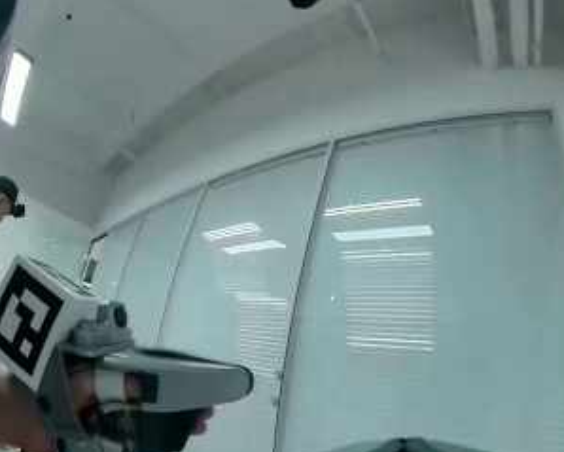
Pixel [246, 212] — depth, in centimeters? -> 172
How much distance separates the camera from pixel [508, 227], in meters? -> 0.76
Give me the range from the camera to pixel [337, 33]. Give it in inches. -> 85
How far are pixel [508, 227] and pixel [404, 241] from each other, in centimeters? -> 39
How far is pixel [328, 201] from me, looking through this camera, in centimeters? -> 136
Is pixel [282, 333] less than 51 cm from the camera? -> no
